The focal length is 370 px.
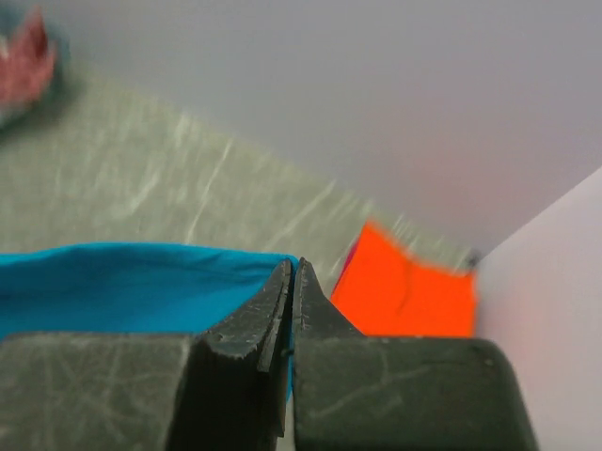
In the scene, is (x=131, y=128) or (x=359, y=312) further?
(x=131, y=128)

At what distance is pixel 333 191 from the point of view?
0.758 meters

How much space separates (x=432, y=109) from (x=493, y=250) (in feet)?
1.151

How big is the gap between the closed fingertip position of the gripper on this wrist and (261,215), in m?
0.546

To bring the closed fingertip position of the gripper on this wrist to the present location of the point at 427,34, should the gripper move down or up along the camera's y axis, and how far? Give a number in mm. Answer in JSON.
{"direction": "up", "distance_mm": 288}

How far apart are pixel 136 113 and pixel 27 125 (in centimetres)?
18.8

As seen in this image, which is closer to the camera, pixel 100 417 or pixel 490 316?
pixel 100 417

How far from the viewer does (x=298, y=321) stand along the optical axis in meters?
0.085

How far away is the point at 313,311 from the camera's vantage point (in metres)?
0.092

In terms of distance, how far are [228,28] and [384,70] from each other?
11.09 inches

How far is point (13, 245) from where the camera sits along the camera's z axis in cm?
55.7

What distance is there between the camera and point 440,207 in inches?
29.80

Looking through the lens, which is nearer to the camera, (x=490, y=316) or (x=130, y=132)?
(x=490, y=316)

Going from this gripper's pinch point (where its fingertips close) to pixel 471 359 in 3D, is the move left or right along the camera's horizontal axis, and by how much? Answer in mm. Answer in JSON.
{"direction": "right", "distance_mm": 20}

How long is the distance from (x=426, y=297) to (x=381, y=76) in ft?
1.219

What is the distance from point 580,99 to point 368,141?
33.0 cm

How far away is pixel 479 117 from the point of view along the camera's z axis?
0.585 meters

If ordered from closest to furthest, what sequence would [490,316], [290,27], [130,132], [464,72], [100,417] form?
[100,417] → [464,72] → [290,27] → [490,316] → [130,132]

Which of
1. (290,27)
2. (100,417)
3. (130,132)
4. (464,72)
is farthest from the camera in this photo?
(130,132)

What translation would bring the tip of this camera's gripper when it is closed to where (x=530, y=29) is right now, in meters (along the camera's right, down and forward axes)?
(0.291, -0.268, 0.321)

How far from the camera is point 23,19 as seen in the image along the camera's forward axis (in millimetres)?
727

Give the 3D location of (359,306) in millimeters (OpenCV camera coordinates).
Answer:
(81, 132, 587)

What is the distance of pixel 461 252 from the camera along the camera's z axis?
75.3 centimetres

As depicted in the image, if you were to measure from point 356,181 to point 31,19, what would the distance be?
2.283 feet

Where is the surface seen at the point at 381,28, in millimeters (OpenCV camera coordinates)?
(107, -288, 542)

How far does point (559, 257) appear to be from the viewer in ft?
1.837

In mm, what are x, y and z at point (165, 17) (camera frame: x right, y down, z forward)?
(-262, -377, 670)
